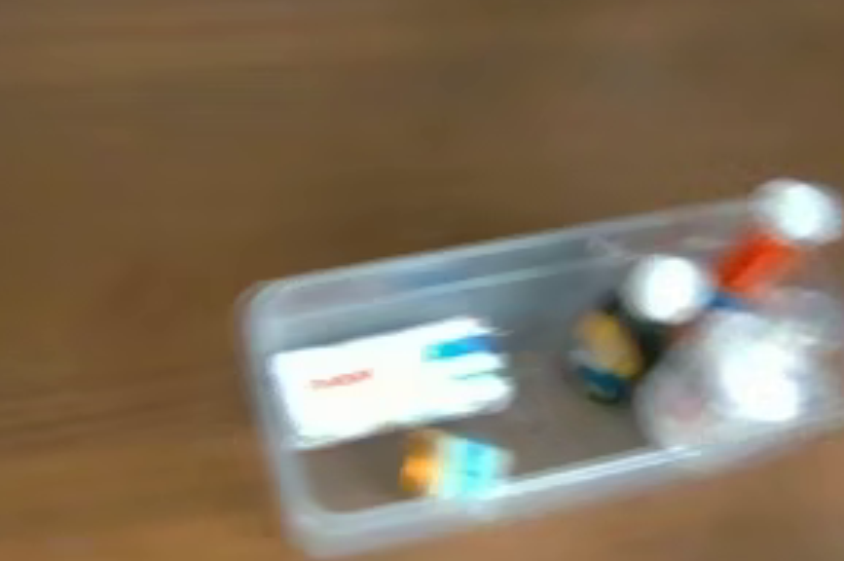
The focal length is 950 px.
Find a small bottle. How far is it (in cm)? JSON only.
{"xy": [620, 334], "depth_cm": 52.9}
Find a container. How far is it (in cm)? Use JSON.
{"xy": [524, 284], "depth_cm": 55.0}
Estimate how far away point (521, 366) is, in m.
0.578
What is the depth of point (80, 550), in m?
0.507
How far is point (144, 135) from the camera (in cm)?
64.1
